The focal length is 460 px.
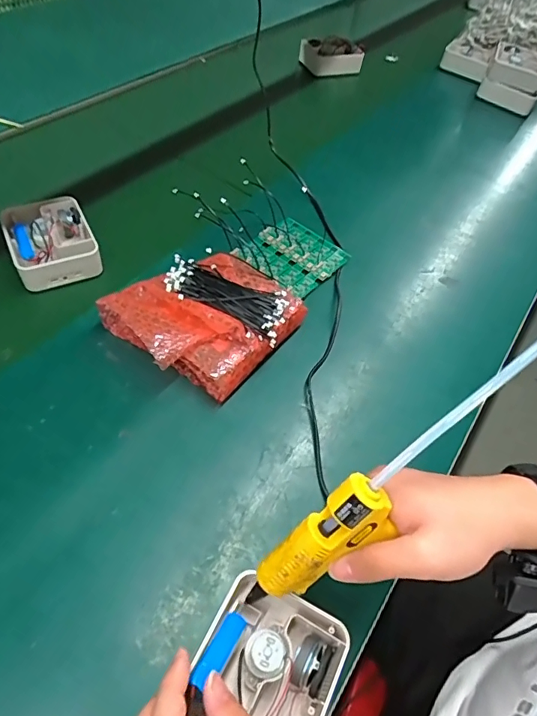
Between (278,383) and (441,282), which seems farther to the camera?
(441,282)

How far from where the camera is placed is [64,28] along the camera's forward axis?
0.965 m

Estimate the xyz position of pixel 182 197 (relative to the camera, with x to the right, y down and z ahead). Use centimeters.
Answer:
(-11.6, -21.6, 62.3)

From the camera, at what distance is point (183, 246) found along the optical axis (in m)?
0.649

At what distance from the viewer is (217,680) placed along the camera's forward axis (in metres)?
0.300

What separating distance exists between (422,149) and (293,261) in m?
0.598

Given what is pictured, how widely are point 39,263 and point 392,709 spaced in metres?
0.655

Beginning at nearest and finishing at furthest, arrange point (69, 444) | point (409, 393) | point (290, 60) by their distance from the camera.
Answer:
point (69, 444)
point (409, 393)
point (290, 60)

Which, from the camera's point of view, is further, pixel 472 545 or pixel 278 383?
pixel 278 383

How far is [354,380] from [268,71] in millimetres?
827

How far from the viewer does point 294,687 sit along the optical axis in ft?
1.130

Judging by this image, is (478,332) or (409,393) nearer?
(409,393)

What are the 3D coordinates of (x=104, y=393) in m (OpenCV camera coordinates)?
(-0.177, 0.039, 0.501)

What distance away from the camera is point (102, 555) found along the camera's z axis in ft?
1.350

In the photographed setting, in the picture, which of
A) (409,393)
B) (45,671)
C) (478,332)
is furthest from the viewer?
(478,332)

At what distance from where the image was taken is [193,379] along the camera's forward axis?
51.6cm

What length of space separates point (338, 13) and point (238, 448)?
121.5 centimetres

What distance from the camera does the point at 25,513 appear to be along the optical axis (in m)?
0.423

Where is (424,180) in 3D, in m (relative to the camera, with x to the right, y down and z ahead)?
(0.343, -0.391, 1.020)

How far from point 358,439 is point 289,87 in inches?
35.32

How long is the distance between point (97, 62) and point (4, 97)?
0.207 metres

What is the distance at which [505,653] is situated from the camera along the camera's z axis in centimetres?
43.7

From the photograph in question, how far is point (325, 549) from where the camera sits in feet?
1.068
